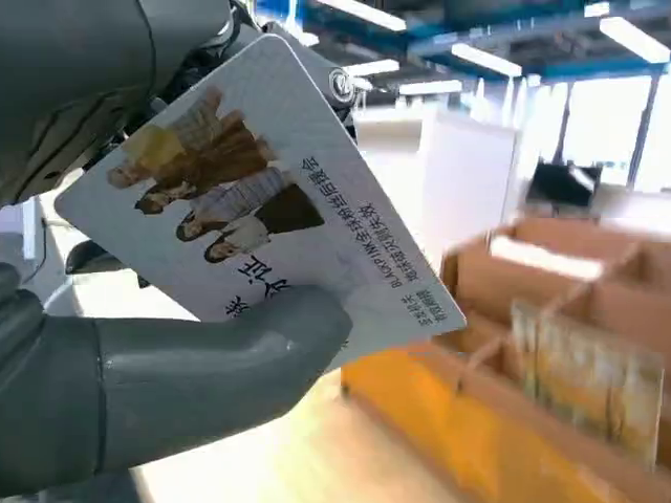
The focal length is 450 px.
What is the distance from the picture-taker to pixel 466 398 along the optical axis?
0.225 meters

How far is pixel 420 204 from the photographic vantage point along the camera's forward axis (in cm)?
62.1

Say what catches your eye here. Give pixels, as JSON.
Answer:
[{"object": "glossy printed card", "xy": [264, 210]}]

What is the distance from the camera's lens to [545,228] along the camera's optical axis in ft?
1.147

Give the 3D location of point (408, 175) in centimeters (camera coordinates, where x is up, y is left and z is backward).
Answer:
(10.5, -10.0, -62.6)

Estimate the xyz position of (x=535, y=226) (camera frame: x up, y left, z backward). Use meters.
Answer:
(0.019, -0.156, -0.356)

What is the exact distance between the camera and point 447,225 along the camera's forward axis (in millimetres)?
652

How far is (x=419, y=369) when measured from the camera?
251 mm

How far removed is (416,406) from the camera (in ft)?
0.834

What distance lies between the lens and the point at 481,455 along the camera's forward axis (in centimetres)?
21.7

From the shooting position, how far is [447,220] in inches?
25.58
